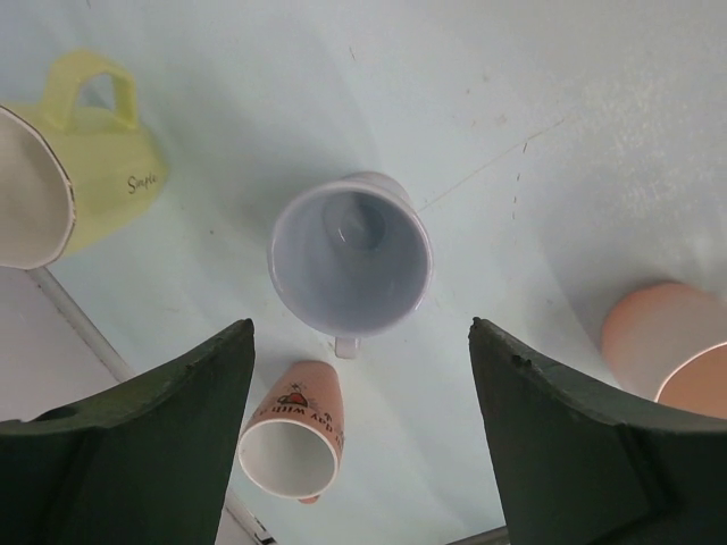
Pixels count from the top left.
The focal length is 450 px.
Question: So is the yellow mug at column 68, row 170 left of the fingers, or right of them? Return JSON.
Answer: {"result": "left"}

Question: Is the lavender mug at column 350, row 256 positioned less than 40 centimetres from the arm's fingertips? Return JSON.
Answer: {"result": true}

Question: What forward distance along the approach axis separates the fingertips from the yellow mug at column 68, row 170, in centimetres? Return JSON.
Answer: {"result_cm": 9.1}

